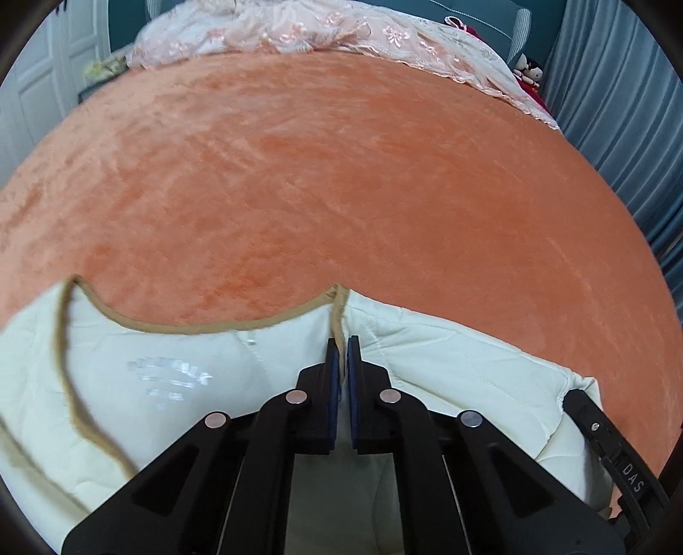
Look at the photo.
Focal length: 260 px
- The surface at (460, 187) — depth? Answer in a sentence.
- In this image, the depth of the surface at (460, 187) is roughly 22.1 centimeters.
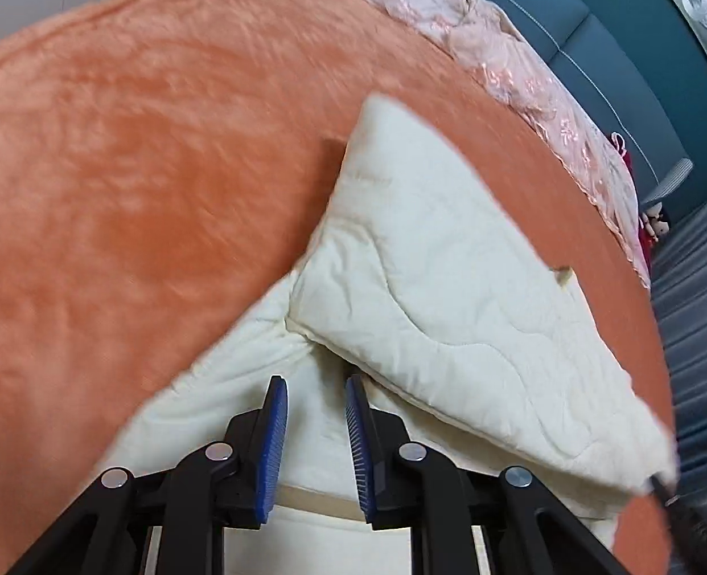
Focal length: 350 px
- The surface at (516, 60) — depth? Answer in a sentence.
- In this image, the depth of the surface at (516, 60) is roughly 91.3 centimeters.
